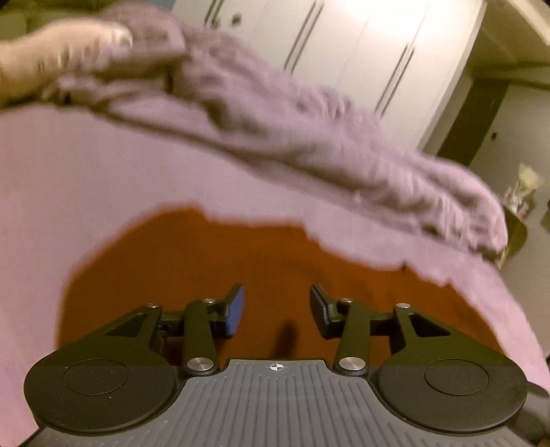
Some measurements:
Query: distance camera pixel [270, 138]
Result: about 44.9 centimetres
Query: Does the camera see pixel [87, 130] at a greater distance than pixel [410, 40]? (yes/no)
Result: no
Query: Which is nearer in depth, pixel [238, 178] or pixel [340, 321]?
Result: pixel [340, 321]
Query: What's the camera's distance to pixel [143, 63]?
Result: about 40.5 centimetres
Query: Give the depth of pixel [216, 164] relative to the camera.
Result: about 40.9 centimetres
